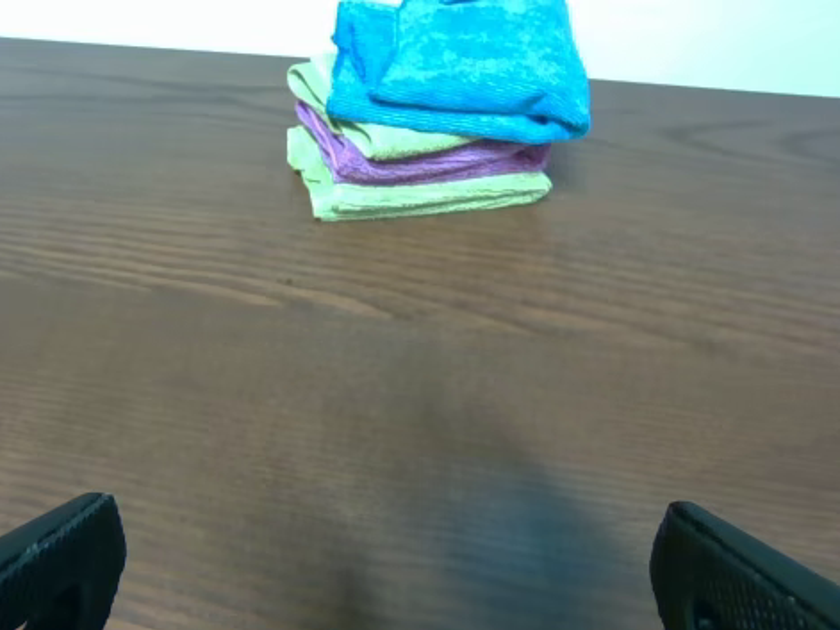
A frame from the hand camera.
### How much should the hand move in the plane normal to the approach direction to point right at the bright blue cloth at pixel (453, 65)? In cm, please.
3.9 centimetres right, 5.9 centimetres up.

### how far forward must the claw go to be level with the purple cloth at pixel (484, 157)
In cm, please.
29.7 centimetres.

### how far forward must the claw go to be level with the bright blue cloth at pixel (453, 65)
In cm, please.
28.6 centimetres.

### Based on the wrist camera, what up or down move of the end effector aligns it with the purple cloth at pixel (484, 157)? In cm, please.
0.6 centimetres up.

